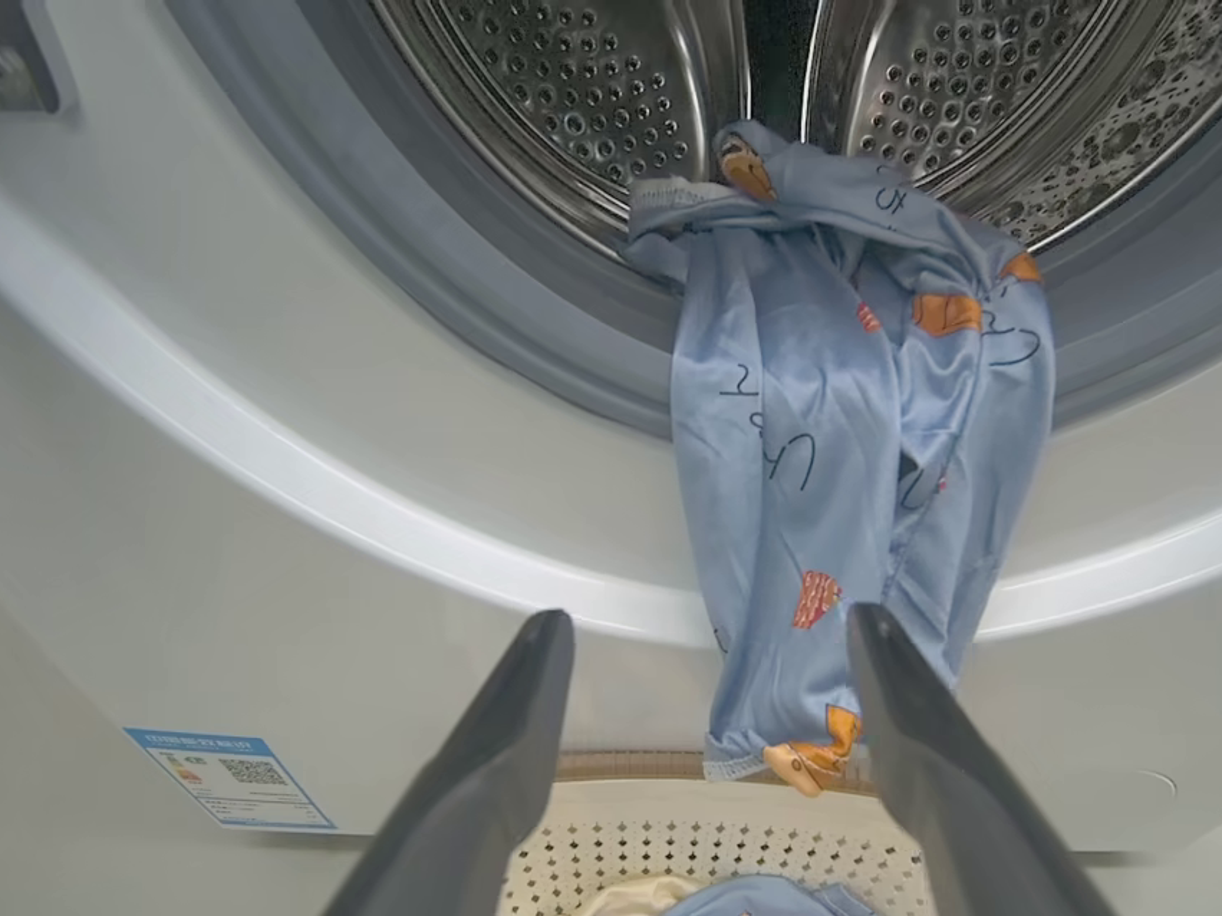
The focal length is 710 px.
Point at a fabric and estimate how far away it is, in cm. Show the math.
Pixel: (865, 339)
Endpoints: (679, 472), (1050, 416)
Apparent size = √((1050 - 679)² + (472 - 416)²) = 375 px
Real size ≈ 11.3 cm
Distance from the camera = focal length × real size / apparent size = 710 × 11.3 / 375 = 21.4 cm
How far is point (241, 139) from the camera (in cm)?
16.1
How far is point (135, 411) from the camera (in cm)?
19.4
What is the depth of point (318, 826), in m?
0.41
